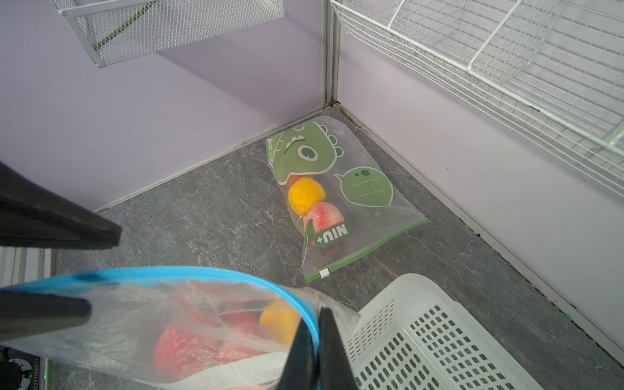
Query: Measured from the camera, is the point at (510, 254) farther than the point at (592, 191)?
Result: Yes
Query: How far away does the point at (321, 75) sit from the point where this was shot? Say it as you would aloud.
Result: Sixty-six centimetres
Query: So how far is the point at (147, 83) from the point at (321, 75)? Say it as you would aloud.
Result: Forty-two centimetres
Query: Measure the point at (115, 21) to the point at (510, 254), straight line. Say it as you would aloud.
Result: Sixty-eight centimetres
